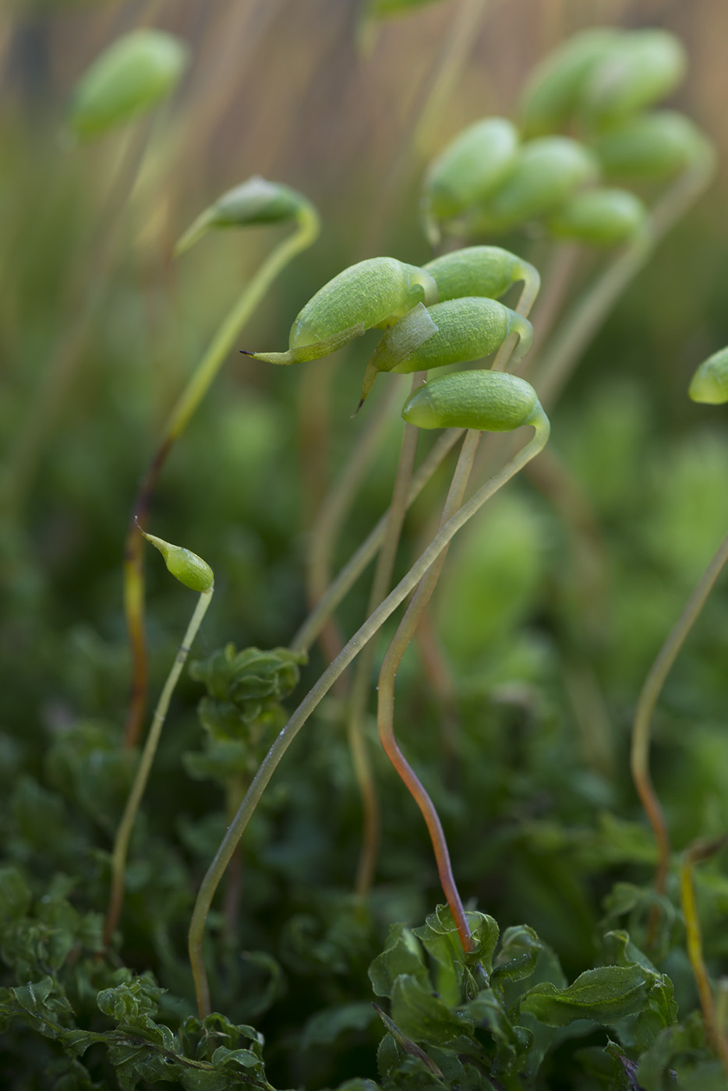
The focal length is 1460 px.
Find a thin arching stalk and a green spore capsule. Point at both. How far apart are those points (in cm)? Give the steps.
Thin arching stalk: at (324, 690), depth ≈ 4.2 cm
Green spore capsule: at (355, 308), depth ≈ 4.1 cm
Difference in the image plane ≈ 1.1 cm
Depth difference = 4.2 - 4.1 = 0.1 cm
Straight-line distance = √(difference in the image plane² + depth difference²) = √(1.1² + 0.1²) = 1.1 cm
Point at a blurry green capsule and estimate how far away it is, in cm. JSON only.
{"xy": [451, 337], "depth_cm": 4.2}
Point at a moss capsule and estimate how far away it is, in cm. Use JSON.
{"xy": [474, 401], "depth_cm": 4.1}
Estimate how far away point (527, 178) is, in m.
0.06
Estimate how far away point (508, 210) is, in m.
0.06
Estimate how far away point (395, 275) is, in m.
0.04
